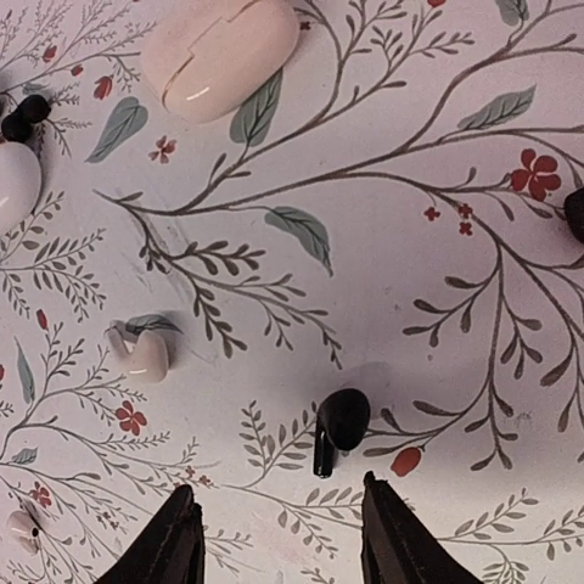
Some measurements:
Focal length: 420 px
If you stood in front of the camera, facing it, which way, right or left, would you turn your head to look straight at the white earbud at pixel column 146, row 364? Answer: right
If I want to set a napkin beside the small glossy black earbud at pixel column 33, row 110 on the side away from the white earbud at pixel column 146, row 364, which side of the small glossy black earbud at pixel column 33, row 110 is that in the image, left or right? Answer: left
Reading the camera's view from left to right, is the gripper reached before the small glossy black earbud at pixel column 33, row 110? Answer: no
